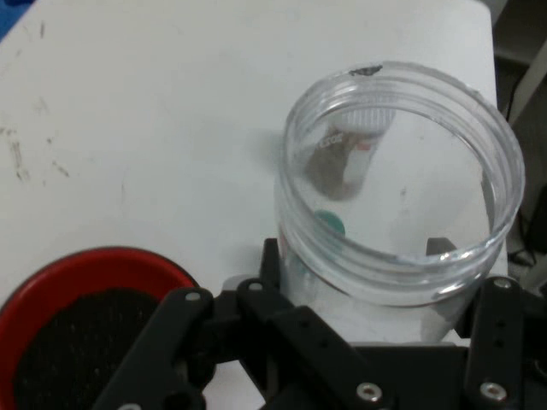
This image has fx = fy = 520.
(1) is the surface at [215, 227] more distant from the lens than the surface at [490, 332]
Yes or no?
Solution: yes
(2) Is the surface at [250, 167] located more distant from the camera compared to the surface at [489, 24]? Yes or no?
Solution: no
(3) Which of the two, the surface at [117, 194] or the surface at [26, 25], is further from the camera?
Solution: the surface at [26, 25]
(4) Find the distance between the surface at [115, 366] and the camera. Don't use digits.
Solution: thirty-eight centimetres
